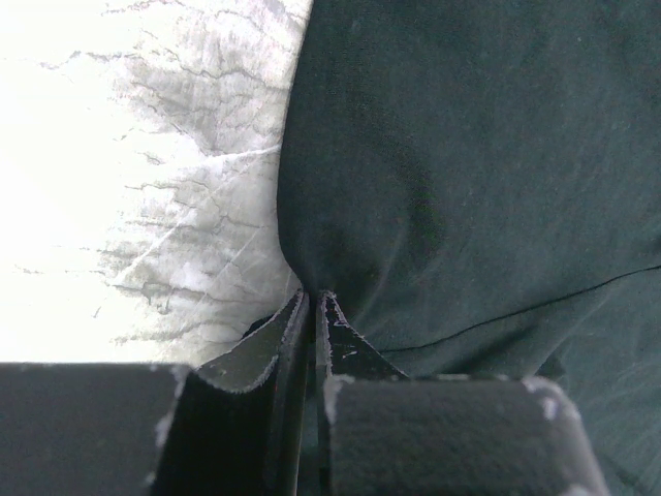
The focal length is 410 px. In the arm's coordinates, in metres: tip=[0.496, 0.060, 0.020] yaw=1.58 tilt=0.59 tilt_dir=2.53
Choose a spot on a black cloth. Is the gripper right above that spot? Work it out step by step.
Black cloth: at (469, 181)
Where the gripper would land: (309, 292)
Error right in the image ≈ 0.066 m
Error up in the image ≈ 0.037 m
Image right, in the arm's axes = (cos(yaw), sin(yaw)) = (cos(1.58), sin(1.58)) = (-0.009, 1.000)
Image up, in the arm's axes = (-sin(yaw), cos(yaw)) = (-1.000, -0.009)
Move = error right × image right + error up × image up = 0.066 × (-0.009, 1.000) + 0.037 × (-1.000, -0.009) = (-0.038, 0.066) m
New position = tip + move = (0.496, 0.060) + (-0.038, 0.066) = (0.458, 0.126) m
Distance to move = √((-0.038)² + 0.066²) = 0.076 m
Lined up (within 0.02 m)? 0.076 ≥ 0.02, so no
